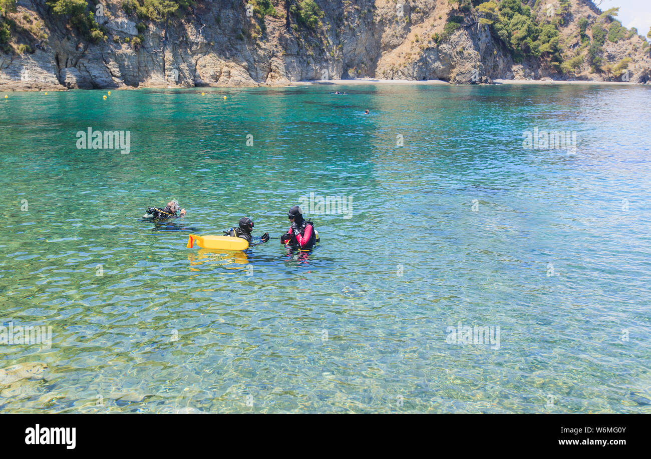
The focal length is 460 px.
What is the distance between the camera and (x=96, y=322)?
10.2 m

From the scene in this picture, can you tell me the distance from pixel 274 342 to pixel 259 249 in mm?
5444

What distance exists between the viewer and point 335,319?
1066cm

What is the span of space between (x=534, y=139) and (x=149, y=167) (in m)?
29.0

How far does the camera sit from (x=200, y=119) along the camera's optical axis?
44750 millimetres

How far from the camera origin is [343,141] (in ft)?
115

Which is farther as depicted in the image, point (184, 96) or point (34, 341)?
point (184, 96)

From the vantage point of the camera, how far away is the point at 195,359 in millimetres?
9031

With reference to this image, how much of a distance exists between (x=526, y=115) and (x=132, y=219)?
49.9m

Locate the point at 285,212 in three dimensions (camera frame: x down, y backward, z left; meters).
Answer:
(-0.65, -18.20, 1.57)

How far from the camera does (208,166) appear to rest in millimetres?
25828

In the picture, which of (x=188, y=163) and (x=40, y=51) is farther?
(x=40, y=51)

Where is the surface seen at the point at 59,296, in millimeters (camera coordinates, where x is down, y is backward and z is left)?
(1625, -11203, 6444)

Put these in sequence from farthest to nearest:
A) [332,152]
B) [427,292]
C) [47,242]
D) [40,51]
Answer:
[40,51]
[332,152]
[47,242]
[427,292]

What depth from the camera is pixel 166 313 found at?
1066cm

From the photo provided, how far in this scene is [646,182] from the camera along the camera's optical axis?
23.8 meters

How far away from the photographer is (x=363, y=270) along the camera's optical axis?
43.9 ft

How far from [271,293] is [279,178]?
12.4 metres

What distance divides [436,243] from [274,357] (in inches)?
325

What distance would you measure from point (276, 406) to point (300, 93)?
247 feet

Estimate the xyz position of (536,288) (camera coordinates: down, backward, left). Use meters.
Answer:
(1.57, -12.40, -5.64)
